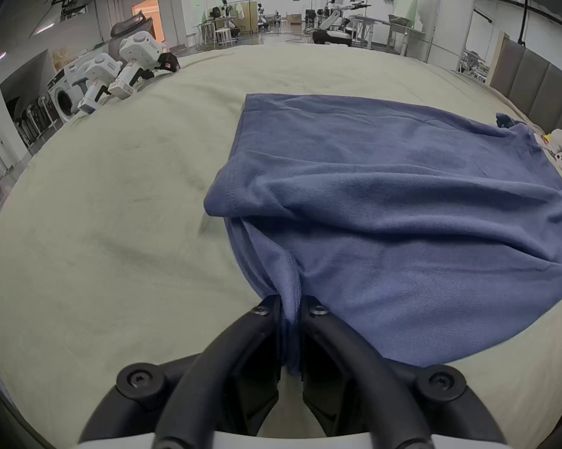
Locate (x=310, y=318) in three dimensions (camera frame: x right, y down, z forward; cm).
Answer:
(1.2, 4.1, 8.2)

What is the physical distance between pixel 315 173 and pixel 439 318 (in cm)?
12.0

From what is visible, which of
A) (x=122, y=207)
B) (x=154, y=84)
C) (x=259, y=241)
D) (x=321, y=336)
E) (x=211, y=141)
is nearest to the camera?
(x=321, y=336)

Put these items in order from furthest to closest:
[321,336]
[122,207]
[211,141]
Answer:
[211,141], [122,207], [321,336]

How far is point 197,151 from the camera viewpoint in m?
0.172

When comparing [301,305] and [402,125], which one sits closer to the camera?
[301,305]

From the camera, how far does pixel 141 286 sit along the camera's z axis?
10.4cm

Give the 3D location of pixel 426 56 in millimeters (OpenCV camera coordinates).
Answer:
(2222, -2584, 1817)

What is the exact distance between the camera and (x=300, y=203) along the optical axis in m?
0.110

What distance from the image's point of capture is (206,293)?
0.335 ft

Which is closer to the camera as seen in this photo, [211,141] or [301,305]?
[301,305]

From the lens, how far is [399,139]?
0.168m

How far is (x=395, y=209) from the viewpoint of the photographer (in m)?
0.111

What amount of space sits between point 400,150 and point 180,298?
0.205 m

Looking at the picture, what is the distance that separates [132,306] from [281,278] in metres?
0.093

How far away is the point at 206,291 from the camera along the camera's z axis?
0.337 ft

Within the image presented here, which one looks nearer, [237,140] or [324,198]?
[324,198]

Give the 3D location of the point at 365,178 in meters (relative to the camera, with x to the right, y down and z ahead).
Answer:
(0.049, -0.026, 0.109)

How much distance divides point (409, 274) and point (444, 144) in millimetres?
175

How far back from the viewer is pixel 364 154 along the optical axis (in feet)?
0.504

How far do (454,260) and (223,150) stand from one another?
20.1cm

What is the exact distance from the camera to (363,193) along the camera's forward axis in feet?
0.359

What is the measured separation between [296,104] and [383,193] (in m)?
0.157
